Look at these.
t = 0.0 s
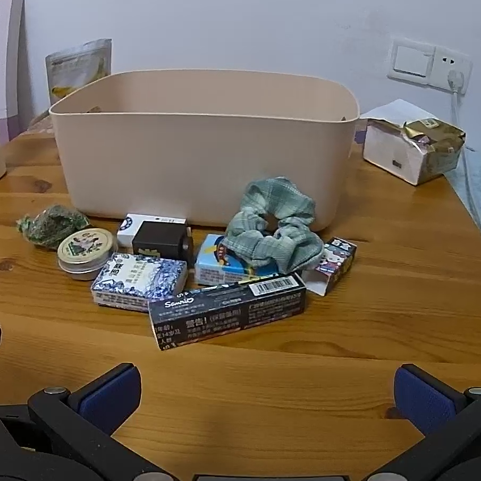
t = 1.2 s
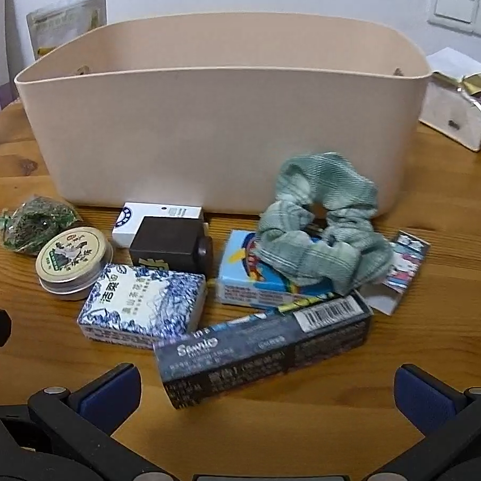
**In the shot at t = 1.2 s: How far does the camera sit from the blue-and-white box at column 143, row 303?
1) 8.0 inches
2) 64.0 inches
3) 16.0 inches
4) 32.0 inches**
1

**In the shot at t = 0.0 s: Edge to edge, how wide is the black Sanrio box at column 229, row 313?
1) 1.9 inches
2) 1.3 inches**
2

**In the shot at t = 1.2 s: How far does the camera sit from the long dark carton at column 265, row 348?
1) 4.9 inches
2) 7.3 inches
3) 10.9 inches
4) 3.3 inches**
2

